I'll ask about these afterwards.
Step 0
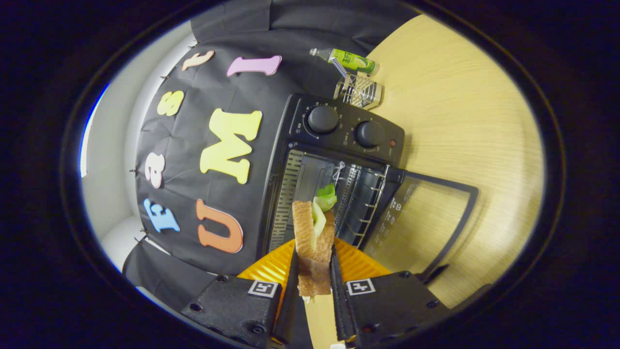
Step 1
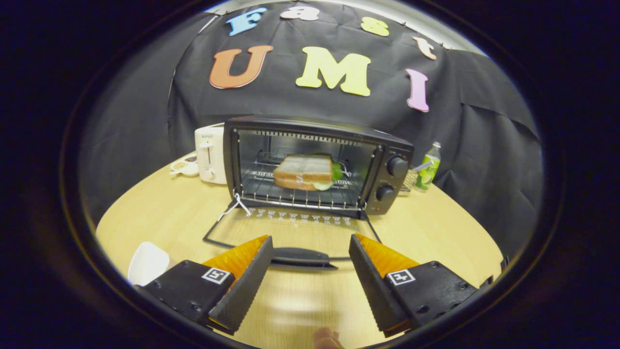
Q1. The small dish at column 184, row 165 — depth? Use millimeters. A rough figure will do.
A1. about 390 mm

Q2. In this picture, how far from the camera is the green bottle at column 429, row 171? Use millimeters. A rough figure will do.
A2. about 437 mm

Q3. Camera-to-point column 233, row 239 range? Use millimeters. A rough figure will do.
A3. about 216 mm

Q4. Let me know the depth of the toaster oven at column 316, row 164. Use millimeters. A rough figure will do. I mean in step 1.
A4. about 301 mm

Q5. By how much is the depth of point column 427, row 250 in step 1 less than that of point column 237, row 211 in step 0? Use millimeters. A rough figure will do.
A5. 428 mm

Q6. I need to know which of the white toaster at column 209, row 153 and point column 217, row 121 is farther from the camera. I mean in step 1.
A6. point column 217, row 121

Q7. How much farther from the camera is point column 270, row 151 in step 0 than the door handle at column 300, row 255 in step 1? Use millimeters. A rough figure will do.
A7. 445 mm

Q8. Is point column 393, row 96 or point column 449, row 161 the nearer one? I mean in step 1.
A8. point column 393, row 96

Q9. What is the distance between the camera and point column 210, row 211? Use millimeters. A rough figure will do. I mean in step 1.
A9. about 270 mm

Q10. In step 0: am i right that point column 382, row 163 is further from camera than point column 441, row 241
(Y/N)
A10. Y

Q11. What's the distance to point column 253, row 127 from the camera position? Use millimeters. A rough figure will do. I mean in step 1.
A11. about 220 mm

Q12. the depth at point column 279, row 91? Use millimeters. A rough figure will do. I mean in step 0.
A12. about 586 mm

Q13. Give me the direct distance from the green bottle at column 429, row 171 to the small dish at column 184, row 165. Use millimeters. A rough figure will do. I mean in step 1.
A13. about 823 mm

